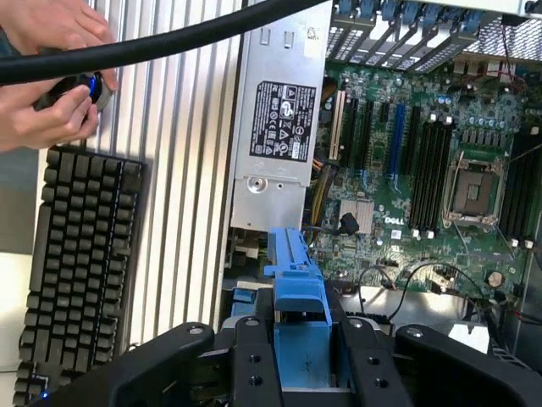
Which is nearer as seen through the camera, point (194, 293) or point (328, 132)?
point (328, 132)

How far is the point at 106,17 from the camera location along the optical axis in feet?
1.453

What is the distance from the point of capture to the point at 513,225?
1.479ft

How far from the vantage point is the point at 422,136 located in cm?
43.9

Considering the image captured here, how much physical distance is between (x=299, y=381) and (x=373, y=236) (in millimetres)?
361

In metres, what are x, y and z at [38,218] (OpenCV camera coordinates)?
(-0.304, 0.015, 0.432)

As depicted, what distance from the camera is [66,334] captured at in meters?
0.448

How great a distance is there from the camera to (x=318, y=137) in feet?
1.438

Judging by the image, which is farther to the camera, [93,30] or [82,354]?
[82,354]

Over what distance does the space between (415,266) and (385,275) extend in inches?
1.84

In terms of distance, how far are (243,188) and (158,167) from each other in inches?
8.33

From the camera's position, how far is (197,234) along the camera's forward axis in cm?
46.6

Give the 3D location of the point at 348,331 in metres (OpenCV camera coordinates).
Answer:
(0.024, 0.039, 0.103)

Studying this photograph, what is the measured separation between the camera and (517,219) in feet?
1.468

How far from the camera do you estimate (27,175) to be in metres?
0.624

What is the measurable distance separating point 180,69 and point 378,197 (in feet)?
1.045

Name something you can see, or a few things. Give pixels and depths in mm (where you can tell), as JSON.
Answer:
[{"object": "black keyboard", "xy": [80, 254], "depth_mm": 433}, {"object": "disk", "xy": [296, 279]}]

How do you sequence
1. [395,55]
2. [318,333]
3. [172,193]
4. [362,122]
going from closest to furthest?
[318,333], [395,55], [362,122], [172,193]
